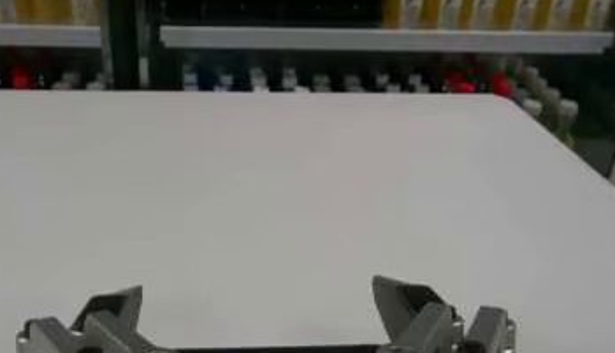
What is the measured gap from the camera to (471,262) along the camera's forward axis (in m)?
0.421

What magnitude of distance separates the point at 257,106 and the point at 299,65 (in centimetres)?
73.8

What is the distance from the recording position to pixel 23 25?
1044 millimetres

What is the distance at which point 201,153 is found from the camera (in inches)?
20.54

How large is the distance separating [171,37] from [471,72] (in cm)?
66.1

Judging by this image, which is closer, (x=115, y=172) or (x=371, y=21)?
(x=115, y=172)

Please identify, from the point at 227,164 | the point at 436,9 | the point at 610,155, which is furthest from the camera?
the point at 610,155

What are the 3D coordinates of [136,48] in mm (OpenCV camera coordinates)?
(-303, -226, 1001)

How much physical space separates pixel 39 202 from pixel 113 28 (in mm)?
625

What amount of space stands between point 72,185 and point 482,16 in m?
0.932

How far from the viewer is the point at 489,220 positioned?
47.0cm

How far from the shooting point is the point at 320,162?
525 millimetres

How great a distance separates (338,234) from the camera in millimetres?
435

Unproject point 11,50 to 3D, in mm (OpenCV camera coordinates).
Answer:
(-651, -278, 1215)

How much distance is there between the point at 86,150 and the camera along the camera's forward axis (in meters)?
0.507

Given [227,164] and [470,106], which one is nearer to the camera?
[227,164]

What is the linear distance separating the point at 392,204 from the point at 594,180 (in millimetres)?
197

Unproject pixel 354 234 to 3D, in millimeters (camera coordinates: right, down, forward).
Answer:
(33, 43, 437)

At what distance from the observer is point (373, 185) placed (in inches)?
19.67

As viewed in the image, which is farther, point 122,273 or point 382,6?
point 382,6

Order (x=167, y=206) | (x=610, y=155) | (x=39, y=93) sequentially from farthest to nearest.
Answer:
1. (x=610, y=155)
2. (x=39, y=93)
3. (x=167, y=206)

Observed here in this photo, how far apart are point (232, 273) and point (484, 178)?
0.839 feet

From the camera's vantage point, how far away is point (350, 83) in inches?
50.99
